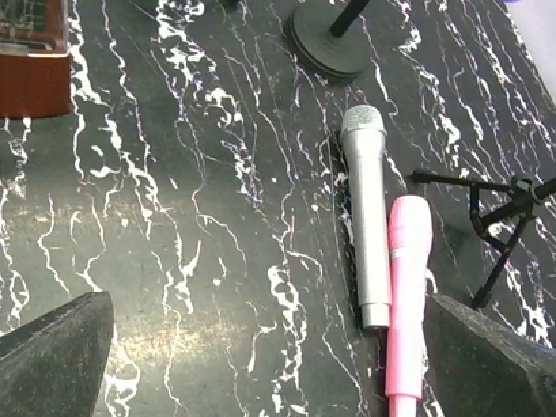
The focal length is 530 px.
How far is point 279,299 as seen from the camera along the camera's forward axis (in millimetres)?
470

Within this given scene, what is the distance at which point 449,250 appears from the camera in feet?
1.948

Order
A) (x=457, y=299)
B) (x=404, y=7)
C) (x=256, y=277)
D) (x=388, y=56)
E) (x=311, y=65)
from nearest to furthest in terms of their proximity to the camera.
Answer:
(x=256, y=277), (x=457, y=299), (x=311, y=65), (x=388, y=56), (x=404, y=7)

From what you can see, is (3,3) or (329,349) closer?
(3,3)

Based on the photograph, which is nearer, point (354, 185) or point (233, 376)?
point (233, 376)

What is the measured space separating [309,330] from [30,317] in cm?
22.9

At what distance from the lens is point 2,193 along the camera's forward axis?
401 millimetres

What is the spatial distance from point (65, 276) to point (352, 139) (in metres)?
0.307

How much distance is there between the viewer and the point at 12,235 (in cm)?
39.2

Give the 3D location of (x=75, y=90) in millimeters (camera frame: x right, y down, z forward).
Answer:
(-176, -102, 468)

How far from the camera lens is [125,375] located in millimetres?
384

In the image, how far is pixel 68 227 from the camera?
0.413 meters

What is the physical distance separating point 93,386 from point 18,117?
0.360 metres

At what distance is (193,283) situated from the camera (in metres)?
0.440

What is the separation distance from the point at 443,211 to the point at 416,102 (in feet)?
0.495

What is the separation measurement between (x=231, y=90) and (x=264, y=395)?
0.988 ft

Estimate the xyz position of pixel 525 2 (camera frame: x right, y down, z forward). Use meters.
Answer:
(0.412, -0.343, 0.905)

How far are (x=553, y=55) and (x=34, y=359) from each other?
94.9cm

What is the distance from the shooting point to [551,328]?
2.024 feet

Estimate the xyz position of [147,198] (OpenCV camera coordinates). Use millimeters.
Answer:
(-111, -8, 454)

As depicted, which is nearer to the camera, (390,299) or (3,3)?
(3,3)

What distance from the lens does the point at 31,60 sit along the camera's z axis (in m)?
0.393

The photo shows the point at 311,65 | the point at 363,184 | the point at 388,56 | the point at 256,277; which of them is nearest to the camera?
the point at 256,277
